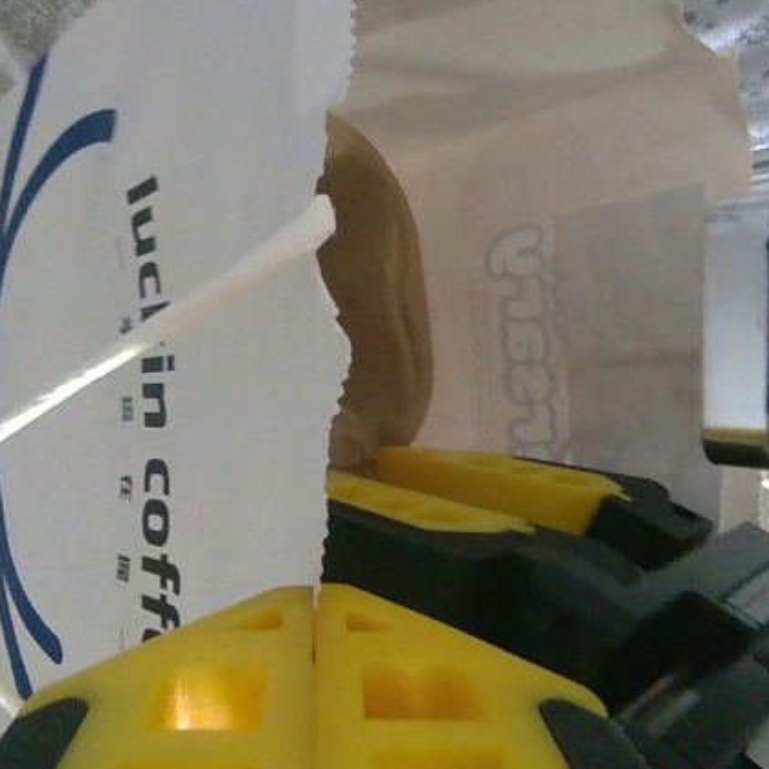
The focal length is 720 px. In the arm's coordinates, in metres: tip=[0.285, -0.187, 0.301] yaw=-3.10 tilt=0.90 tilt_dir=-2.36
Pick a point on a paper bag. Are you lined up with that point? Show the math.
Paper bag: pixel (98, 525)
Where the gripper would land if lowered straight down: (153, 582)
Offset right in the image ≈ 0.003 m
Offset up in the image ≈ 0.006 m
Image right, in the arm's axes = (cos(yaw), sin(yaw)) = (cos(-3.10), sin(-3.10)) = (-0.999, -0.042)
Image up, in the arm's axes = (-sin(yaw), cos(yaw)) = (0.042, -0.999)
Move = offset right · image right + offset up · image up = 0.003 · (-0.999, -0.042) + 0.006 · (0.042, -0.999) = (-0.003, -0.006) m
Goal = tip + move = (0.285, -0.187) + (-0.003, -0.006) = (0.282, -0.193) m
Distance to move = √((-0.003)² + (-0.006)²) = 0.007 m
Lined up (within 0.02 m)? 0.007 < 0.02, so yes
